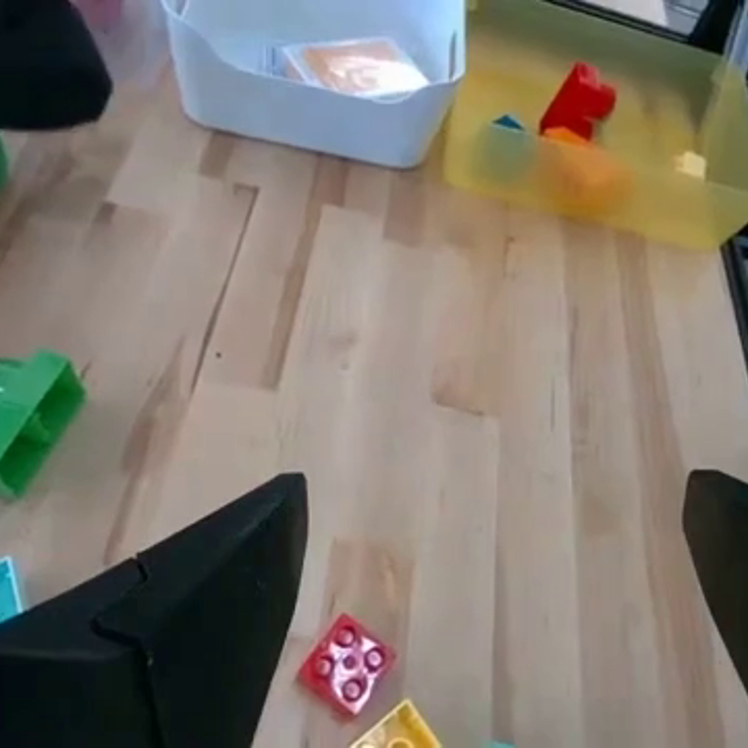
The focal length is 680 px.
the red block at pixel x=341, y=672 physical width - 2.9 cm.
